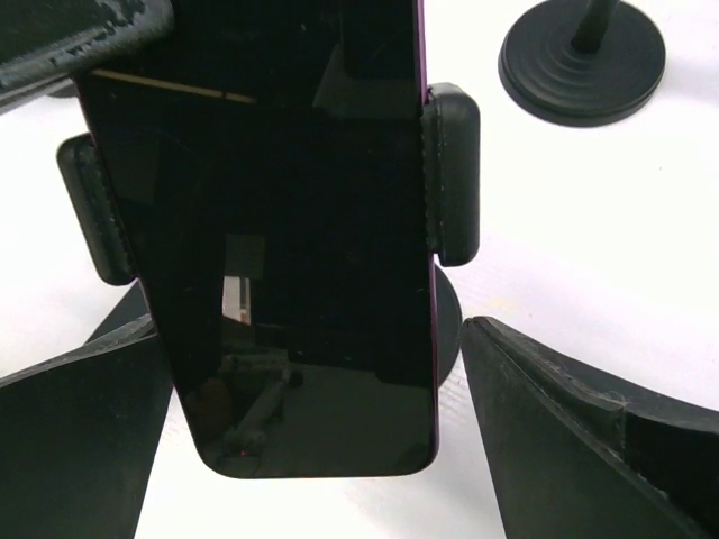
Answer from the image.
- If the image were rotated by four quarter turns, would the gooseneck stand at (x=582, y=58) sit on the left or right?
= right
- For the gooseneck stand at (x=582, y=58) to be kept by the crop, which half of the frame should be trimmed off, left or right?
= left
